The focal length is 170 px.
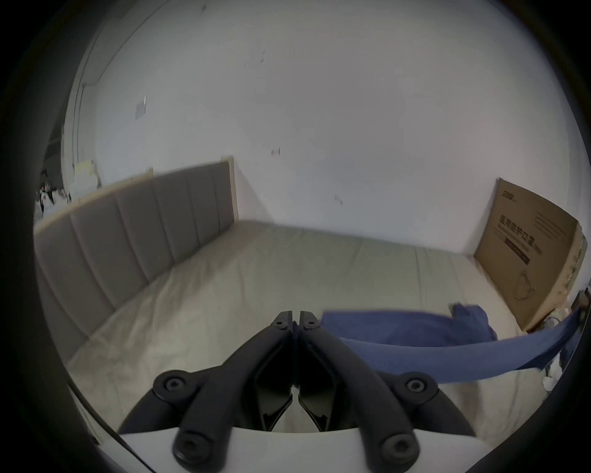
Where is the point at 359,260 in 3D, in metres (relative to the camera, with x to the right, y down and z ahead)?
(0.250, 0.090, 0.655)

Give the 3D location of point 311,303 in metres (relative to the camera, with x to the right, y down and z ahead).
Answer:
(0.044, 0.184, 0.461)

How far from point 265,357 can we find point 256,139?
932 millimetres

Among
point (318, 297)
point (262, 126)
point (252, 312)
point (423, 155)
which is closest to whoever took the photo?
point (252, 312)

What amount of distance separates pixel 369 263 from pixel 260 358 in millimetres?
651

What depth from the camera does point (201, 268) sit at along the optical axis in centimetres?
57.6

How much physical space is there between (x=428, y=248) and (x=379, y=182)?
0.439 meters

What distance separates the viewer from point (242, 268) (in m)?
0.588

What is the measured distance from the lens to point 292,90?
63.2 cm

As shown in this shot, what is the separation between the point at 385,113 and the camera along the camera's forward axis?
56.7cm

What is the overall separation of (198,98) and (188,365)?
1.288 meters

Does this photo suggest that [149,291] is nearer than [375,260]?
Yes

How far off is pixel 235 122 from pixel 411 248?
1121 mm

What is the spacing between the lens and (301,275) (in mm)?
569

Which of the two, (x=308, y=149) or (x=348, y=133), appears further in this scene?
(x=308, y=149)

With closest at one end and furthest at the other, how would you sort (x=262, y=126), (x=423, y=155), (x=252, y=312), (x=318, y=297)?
(x=252, y=312) → (x=318, y=297) → (x=423, y=155) → (x=262, y=126)

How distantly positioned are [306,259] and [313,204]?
330mm

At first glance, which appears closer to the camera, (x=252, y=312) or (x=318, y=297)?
(x=252, y=312)

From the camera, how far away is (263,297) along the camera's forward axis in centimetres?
47.6

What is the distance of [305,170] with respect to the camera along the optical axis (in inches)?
31.50

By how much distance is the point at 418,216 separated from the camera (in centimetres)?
72.0

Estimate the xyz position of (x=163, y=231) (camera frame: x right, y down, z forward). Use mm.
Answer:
(-486, -22, 521)

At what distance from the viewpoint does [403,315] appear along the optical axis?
401mm
